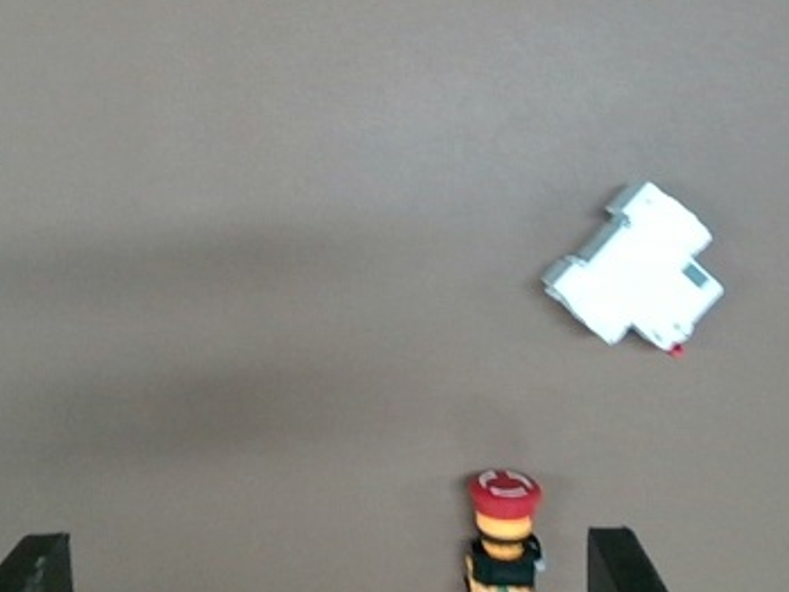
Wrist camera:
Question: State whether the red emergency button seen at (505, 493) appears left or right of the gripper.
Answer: Right!

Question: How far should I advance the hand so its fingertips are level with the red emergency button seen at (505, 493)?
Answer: 0.278 m in the pointing direction.

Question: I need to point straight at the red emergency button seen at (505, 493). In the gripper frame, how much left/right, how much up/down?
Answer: Move 0.075 m right and 0.112 m down.

